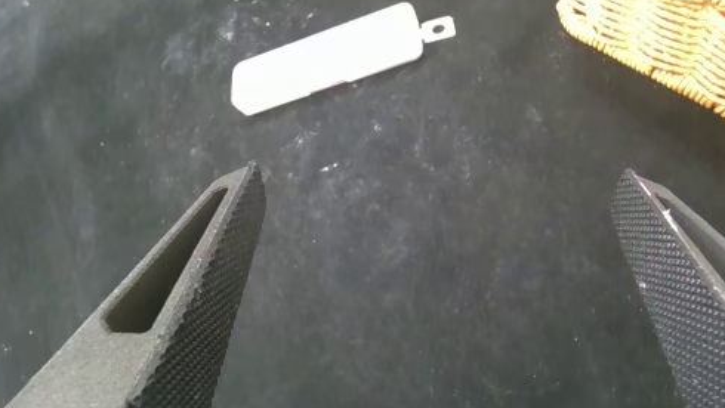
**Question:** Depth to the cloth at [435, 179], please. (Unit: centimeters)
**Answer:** 24.9 cm

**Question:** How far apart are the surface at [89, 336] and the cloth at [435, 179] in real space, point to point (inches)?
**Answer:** 7.5 in

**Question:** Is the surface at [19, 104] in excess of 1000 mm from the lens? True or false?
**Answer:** False

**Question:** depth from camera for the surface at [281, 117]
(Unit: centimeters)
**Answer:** 31.0 cm

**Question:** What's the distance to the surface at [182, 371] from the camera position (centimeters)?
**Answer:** 8.1 cm

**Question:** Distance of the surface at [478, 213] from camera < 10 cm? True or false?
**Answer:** False

